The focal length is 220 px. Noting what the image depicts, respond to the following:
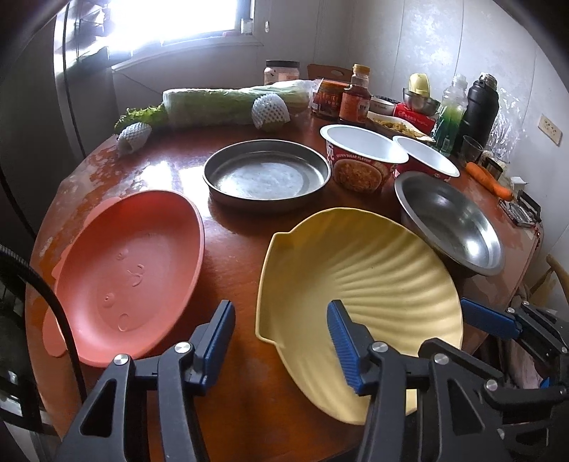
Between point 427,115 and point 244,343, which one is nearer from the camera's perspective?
point 244,343

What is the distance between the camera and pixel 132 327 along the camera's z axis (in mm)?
116

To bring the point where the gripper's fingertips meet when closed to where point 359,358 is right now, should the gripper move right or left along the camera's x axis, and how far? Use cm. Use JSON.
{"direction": "right", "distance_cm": 2.9}

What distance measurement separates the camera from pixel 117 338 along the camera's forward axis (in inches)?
4.20

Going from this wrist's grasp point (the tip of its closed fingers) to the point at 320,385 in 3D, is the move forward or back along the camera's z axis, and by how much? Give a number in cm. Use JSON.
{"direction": "back", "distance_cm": 3.2}

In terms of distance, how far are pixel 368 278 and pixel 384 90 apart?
138.6 cm

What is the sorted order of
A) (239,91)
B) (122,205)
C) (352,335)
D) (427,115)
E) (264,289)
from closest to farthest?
(352,335)
(264,289)
(122,205)
(239,91)
(427,115)

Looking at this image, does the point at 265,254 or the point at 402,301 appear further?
the point at 265,254

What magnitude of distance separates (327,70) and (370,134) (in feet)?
3.89

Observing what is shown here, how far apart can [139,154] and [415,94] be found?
0.66 meters

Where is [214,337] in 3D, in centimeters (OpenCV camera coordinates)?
(-2.9, 3.8, 8.5)

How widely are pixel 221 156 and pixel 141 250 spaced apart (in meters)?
0.15

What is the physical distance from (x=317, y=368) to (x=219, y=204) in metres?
0.17

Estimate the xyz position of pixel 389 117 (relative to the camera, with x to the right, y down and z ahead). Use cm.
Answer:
(28.9, -35.2, 45.7)

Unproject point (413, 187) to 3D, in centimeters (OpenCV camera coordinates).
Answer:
(14.3, -6.6, 20.0)

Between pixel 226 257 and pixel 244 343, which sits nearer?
pixel 244 343

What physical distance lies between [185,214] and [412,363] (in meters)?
0.18

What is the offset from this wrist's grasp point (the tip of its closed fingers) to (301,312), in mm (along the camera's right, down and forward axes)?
(12, 5, 2)

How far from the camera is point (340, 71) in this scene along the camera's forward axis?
999mm

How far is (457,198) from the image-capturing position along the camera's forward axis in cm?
20.0

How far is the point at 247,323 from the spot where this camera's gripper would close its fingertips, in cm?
2.7

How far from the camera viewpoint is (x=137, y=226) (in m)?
0.17

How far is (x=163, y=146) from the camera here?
305mm

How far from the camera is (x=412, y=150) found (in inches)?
10.78

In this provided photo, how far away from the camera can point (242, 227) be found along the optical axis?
0.621 feet

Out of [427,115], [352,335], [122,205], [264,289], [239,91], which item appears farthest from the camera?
[427,115]

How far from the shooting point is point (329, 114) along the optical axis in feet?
1.39
